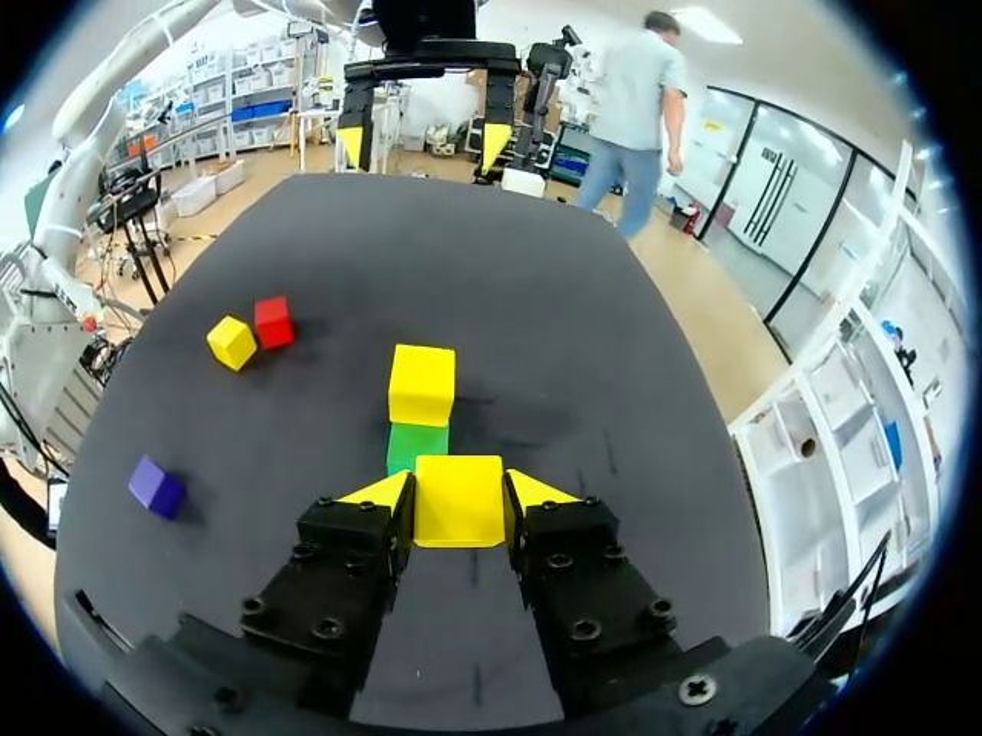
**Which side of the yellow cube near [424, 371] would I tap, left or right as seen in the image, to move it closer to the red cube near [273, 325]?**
right

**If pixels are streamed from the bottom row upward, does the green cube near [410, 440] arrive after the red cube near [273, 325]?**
no

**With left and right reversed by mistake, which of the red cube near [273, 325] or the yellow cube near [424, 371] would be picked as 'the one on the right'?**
the red cube

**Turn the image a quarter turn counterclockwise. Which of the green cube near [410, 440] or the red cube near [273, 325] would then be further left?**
the red cube

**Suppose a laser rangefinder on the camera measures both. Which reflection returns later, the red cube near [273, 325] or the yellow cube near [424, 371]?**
the red cube

